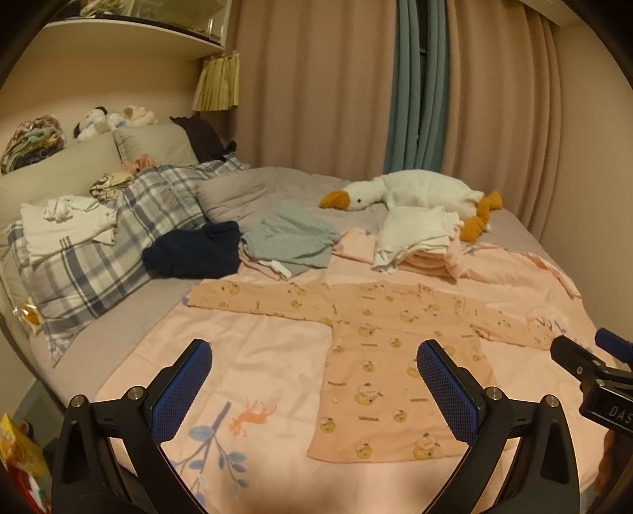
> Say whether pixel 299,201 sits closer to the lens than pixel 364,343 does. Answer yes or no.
No.
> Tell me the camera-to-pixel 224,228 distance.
68 cm.
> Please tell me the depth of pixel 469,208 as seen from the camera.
87 cm.
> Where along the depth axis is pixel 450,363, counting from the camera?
8 cm.
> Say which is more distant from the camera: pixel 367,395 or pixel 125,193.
Pixel 125,193.
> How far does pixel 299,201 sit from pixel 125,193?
73 cm.
